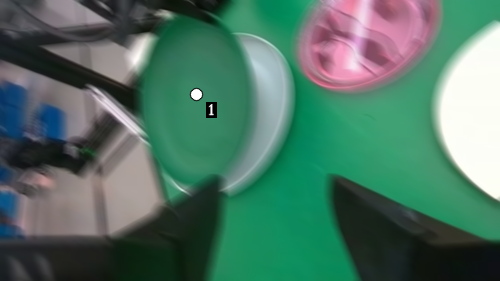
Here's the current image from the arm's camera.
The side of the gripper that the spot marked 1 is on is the left.
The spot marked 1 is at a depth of 378 millimeters.
